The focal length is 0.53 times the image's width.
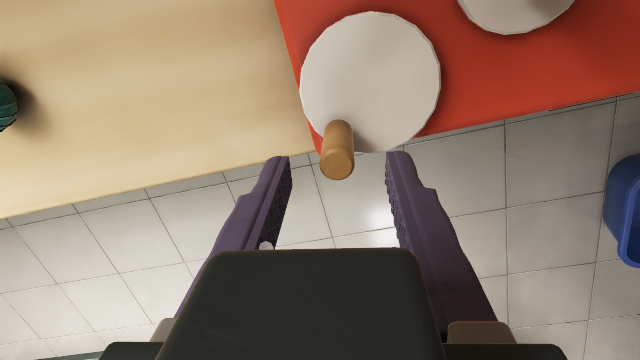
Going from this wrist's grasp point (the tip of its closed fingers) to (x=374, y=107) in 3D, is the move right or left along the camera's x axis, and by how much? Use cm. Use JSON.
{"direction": "right", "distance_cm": 2.4}

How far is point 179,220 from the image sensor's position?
1281 millimetres

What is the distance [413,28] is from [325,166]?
0.091m

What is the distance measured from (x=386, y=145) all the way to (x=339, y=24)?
0.253 ft

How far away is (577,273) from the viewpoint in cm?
127.9

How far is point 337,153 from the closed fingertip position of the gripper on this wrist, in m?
0.008

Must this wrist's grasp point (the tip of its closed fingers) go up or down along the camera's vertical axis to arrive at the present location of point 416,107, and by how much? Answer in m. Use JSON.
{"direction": "up", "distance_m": 0.038}

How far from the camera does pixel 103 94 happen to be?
0.860 ft

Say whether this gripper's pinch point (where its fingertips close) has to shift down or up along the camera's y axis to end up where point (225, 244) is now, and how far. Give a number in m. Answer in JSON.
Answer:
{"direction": "down", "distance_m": 0.025}

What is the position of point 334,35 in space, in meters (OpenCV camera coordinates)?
(0.008, -0.080, 0.192)

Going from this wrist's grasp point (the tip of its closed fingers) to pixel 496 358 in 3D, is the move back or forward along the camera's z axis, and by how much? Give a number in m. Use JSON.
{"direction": "back", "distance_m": 0.112}

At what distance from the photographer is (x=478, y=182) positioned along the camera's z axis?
1133mm

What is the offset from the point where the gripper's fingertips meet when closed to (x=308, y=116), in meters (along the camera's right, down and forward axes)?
(-0.016, -0.034, 0.046)

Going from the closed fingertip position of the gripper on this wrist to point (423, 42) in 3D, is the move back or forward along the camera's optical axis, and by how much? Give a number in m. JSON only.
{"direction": "forward", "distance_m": 0.022}

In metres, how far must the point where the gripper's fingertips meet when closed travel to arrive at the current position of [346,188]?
1.010

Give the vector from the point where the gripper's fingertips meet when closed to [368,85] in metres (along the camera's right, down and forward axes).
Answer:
(0.020, -0.050, 0.035)

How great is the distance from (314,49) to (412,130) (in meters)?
0.077

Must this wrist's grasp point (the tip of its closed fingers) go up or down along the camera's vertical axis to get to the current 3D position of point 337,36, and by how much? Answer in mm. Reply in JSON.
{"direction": "up", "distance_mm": 75}

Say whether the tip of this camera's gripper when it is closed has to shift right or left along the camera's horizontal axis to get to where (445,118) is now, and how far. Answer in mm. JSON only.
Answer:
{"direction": "right", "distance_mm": 73}

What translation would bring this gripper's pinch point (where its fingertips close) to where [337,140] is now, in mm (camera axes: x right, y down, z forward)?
(0, -15, 12)
